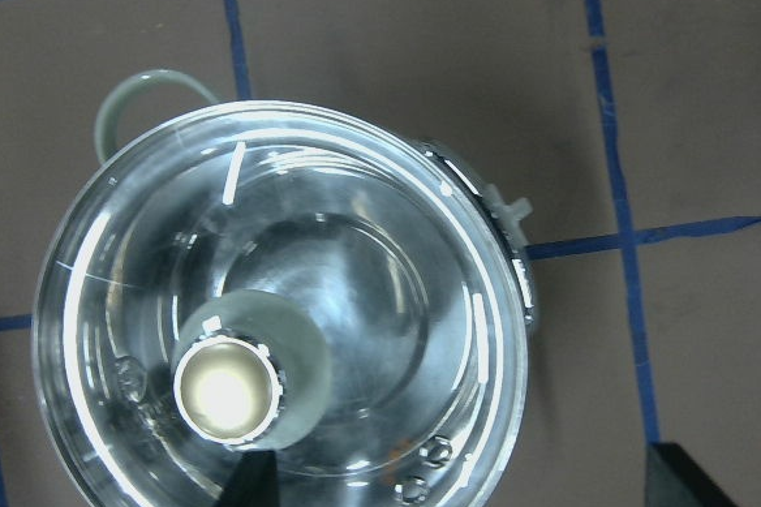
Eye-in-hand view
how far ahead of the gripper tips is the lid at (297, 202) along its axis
19.8 cm.
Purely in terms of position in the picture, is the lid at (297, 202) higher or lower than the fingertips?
Higher.
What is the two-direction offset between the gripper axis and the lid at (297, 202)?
7.8 cm to the left; 5.8 cm up.
